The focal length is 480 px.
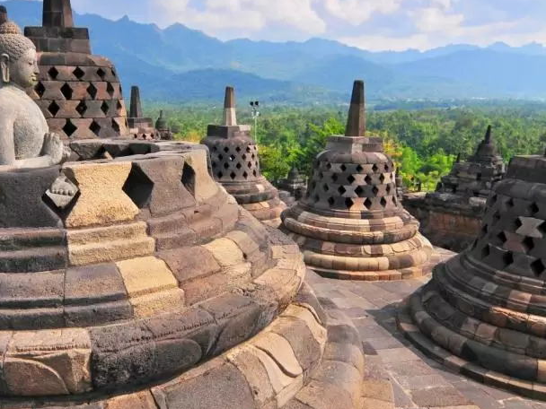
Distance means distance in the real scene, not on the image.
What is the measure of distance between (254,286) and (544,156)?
4.36 metres

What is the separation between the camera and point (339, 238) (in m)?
8.70

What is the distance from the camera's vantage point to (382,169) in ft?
30.0

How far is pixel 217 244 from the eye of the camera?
3.32 m

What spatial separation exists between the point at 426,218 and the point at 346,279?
12.8m

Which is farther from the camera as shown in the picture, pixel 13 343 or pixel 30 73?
pixel 30 73

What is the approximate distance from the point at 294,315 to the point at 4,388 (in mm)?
1924

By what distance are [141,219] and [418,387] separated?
3.26 meters

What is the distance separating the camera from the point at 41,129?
3357mm

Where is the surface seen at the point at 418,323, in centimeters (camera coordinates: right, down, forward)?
(173, 144, 610)

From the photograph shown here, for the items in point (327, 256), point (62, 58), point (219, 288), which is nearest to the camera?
point (219, 288)

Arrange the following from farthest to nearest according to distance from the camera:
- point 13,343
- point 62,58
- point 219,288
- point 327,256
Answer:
point 327,256 → point 62,58 → point 219,288 → point 13,343

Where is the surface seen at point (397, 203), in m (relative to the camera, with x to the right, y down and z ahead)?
(2.35, -0.03, 9.58)

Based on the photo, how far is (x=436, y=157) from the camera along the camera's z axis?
2482 inches

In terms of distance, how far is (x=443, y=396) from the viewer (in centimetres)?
454

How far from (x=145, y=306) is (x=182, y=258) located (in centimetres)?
43

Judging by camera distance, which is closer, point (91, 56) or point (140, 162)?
point (140, 162)

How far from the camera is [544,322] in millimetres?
5257

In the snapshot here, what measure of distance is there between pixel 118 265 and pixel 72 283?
305 mm

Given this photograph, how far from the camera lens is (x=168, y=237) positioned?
3085mm

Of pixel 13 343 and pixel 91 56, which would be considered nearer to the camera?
pixel 13 343

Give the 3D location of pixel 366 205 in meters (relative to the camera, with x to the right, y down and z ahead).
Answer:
(1.67, 0.02, 9.04)

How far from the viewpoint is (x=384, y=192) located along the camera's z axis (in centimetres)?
916
